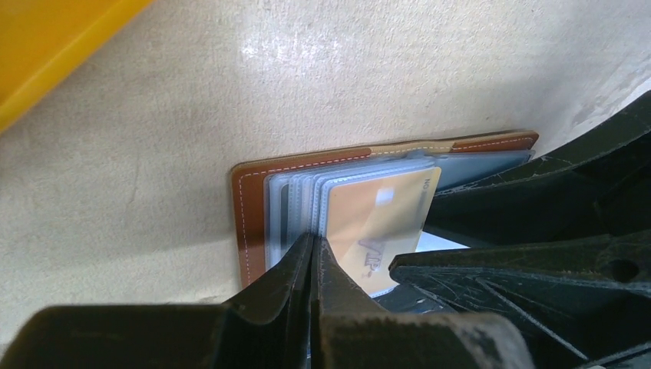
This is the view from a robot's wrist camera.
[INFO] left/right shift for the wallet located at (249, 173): 2.2 cm left
